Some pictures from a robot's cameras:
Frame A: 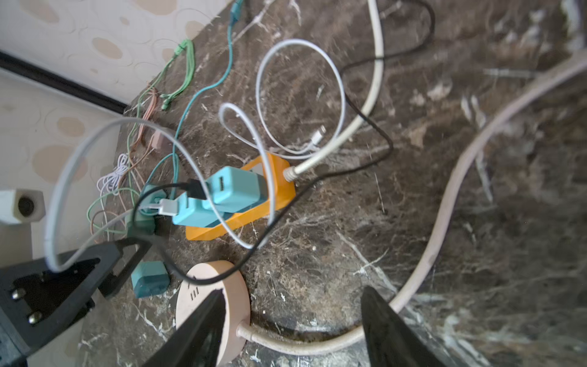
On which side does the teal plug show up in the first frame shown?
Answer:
Left.
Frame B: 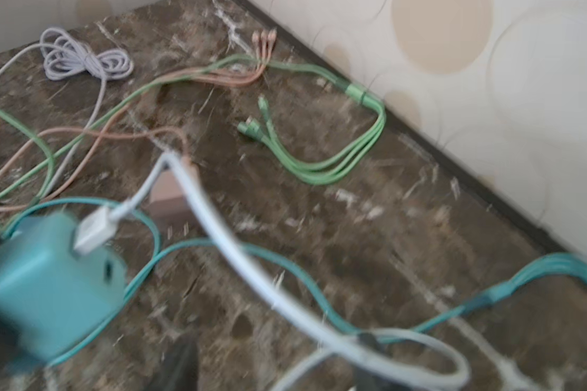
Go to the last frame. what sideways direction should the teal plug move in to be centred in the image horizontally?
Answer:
Right.
